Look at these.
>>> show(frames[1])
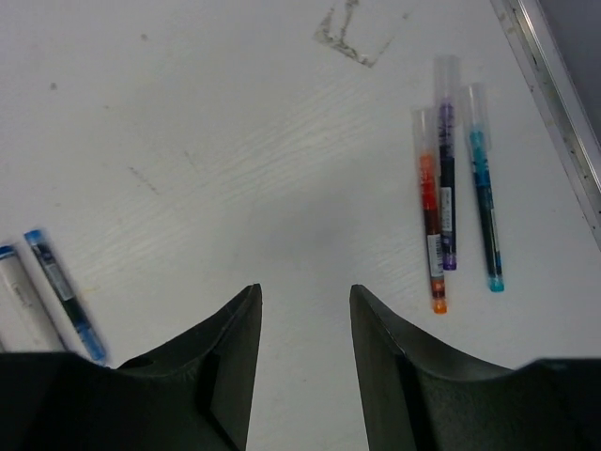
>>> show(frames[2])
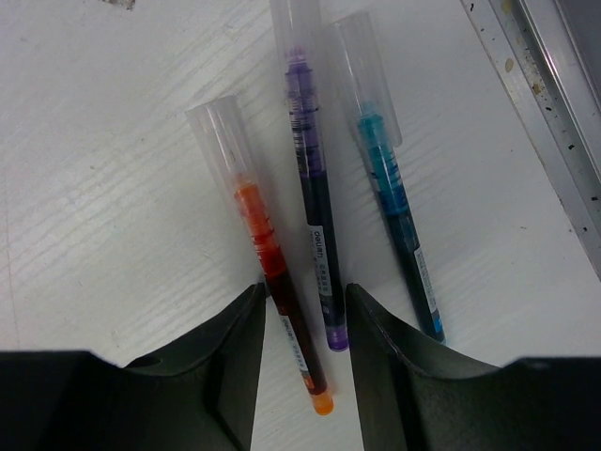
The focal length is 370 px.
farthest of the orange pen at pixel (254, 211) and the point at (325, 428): The point at (325, 428)
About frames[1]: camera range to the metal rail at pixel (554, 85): 24.3 centimeters
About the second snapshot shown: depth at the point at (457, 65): 12.4 centimeters
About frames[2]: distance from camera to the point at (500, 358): 17.3 centimeters
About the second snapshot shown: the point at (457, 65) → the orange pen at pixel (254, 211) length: 8.6 centimeters
